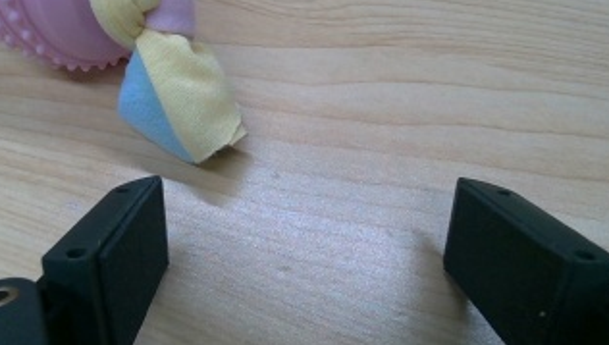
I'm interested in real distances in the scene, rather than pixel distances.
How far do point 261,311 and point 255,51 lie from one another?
8.4 centimetres

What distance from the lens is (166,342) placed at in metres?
0.090

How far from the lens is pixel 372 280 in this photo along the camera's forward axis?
0.101 metres

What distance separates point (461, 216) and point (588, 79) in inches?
3.42

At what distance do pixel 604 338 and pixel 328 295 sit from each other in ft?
0.171

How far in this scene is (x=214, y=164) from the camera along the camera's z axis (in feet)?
0.377

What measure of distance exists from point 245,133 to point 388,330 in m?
0.059

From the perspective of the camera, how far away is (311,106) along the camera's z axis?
0.418 ft

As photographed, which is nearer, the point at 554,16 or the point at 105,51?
the point at 105,51

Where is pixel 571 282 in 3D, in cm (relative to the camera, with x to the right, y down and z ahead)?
(3.9, 1.6, 6.3)

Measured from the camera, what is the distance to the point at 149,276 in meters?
0.076

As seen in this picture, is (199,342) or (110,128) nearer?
(199,342)

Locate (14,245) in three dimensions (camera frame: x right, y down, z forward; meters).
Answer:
(-0.073, 0.018, 0.099)

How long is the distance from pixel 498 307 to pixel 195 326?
6.2 cm

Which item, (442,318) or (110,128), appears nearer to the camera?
(442,318)

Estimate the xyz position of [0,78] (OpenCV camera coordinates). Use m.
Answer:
(-0.096, -0.030, 0.126)

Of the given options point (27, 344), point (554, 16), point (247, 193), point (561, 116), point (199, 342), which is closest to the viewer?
point (27, 344)

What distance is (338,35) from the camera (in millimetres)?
144

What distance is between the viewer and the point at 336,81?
133mm

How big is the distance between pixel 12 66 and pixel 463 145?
0.465 ft

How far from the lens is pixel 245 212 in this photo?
0.108 metres

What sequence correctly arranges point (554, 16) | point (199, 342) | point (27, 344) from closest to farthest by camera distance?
point (27, 344) → point (199, 342) → point (554, 16)

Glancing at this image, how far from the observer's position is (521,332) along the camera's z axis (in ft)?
0.232
